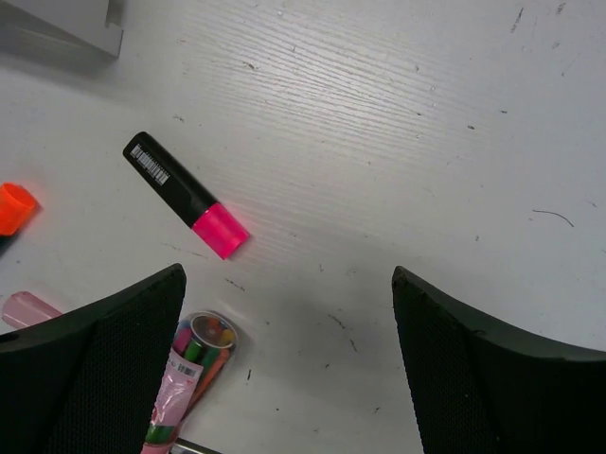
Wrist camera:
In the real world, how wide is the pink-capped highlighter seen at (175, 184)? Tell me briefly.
2.5 centimeters, roughly.
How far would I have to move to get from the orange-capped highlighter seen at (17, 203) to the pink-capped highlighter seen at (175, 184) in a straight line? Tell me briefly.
The distance is about 12.3 centimeters.
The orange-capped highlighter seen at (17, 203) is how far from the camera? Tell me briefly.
Somewhere near 26.9 centimeters.
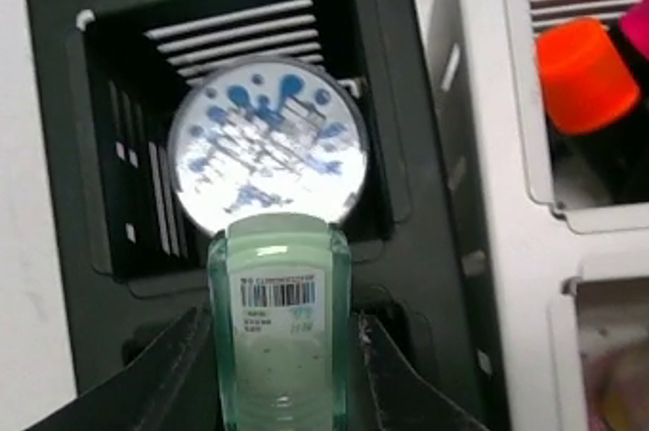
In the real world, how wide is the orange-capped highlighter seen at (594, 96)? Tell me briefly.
2.6 centimeters, roughly.
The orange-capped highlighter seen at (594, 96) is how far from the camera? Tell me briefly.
Somewhere near 22.2 centimeters.
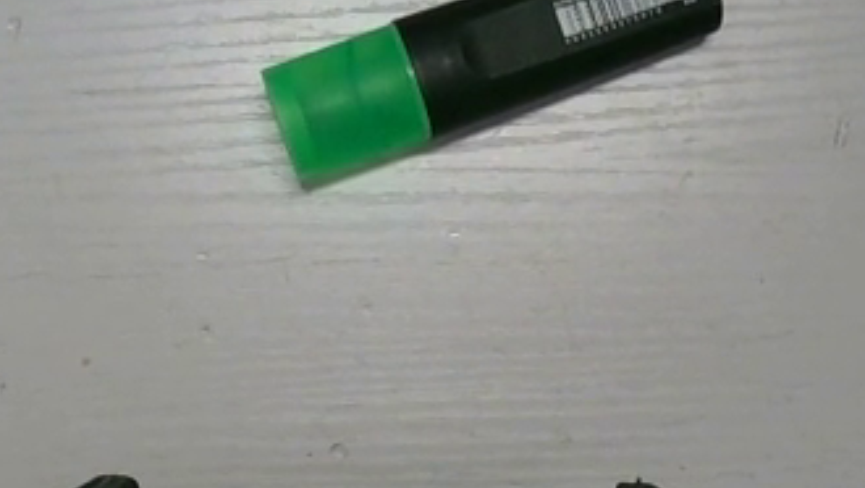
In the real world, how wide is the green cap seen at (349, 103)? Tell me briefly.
3.2 centimeters, roughly.
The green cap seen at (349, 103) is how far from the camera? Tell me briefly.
Somewhere near 22.7 centimeters.
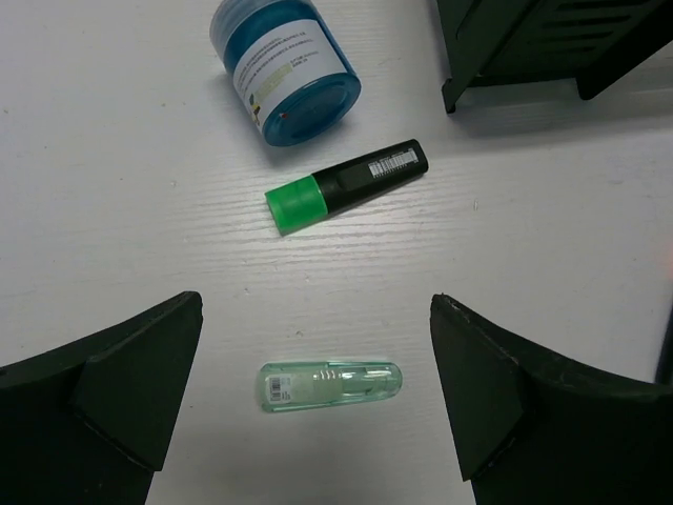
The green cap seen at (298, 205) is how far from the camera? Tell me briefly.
Somewhere near 25.1 centimeters.
